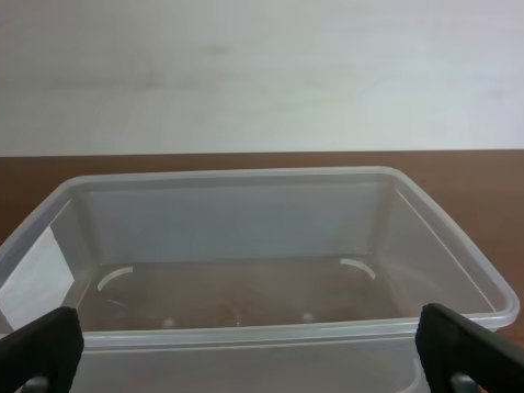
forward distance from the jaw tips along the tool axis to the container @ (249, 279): 20.9 cm
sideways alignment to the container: left by 0.4 cm
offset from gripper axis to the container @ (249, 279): left by 0.4 cm / down by 15.3 cm
